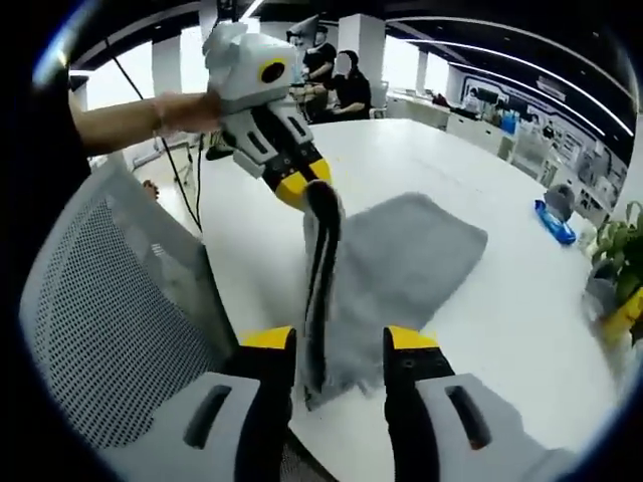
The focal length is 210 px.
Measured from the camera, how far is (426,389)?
48 mm

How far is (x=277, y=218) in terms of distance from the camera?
333 millimetres

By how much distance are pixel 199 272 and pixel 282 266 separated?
0.12 meters

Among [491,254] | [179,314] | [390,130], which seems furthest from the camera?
[390,130]

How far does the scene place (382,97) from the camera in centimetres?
222.2

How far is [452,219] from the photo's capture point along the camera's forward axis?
0.35m

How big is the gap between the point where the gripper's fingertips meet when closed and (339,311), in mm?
92

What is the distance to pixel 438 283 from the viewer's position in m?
0.24

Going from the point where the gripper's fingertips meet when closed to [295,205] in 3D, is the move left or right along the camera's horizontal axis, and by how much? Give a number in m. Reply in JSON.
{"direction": "left", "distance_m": 0.044}

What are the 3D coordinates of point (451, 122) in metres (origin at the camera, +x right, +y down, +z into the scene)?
(1.550, -1.467, 2.201)

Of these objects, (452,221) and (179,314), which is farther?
(452,221)

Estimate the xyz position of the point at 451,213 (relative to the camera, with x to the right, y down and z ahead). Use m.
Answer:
(0.226, -0.038, 0.363)

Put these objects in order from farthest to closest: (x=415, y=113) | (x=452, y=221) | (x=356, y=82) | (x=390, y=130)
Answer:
(x=415, y=113) → (x=356, y=82) → (x=390, y=130) → (x=452, y=221)

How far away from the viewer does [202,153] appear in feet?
2.01

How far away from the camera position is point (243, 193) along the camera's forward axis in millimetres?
393

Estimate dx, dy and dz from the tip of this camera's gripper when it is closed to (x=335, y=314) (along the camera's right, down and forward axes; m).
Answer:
(-0.010, 0.031, 0.086)

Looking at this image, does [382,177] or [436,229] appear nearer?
[436,229]

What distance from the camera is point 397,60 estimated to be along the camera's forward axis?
3.77 m

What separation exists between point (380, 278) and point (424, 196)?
0.24 meters

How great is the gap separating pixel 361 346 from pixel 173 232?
0.890 feet

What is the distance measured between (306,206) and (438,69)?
682.3 cm

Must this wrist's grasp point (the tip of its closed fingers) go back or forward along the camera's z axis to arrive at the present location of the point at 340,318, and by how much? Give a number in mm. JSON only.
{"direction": "forward", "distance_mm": 82}

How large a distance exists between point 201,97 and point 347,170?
360 millimetres

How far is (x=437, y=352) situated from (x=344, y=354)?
13.3 cm

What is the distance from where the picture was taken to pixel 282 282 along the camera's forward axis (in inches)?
9.60

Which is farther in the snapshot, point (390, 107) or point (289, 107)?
point (390, 107)

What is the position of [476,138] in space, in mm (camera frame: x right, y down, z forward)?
(1766, -1179, 1994)
